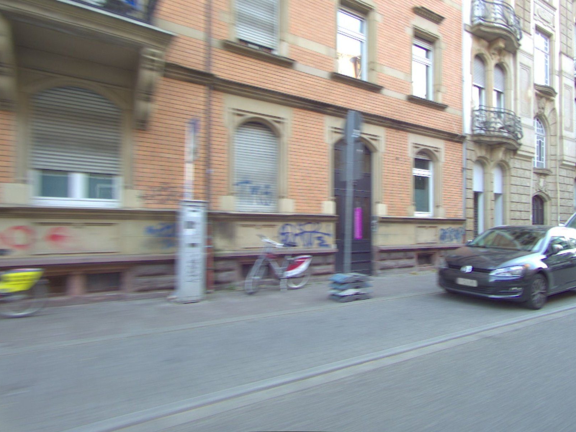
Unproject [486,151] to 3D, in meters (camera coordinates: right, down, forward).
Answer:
(7.02, -2.20, 12.42)

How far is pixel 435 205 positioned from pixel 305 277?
218 inches

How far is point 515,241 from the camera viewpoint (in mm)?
8631

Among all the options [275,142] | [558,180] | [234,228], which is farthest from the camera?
[558,180]

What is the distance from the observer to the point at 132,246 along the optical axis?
6325 millimetres

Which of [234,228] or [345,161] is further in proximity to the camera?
[234,228]

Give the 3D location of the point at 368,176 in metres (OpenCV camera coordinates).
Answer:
(2.23, -1.04, 9.78)

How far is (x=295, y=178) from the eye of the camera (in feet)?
27.2

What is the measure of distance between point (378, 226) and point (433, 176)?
2.93 meters

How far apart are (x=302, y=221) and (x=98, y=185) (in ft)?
14.1

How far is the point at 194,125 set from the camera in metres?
6.36

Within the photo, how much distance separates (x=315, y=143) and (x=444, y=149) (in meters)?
5.04

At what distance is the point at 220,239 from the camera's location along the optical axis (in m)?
7.34

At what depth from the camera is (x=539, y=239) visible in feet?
22.5

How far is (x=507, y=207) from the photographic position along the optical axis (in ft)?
43.3

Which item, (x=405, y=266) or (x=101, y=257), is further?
(x=405, y=266)

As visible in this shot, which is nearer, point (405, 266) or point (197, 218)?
point (197, 218)

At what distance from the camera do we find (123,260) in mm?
6191

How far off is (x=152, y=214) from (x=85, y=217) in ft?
3.47

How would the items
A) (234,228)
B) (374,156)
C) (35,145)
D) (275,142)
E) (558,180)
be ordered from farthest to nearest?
(558,180)
(374,156)
(275,142)
(234,228)
(35,145)

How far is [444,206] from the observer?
1124cm

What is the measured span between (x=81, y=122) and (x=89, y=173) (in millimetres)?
875

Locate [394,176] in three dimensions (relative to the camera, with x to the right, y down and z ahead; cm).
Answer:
(301, -108, 1002)
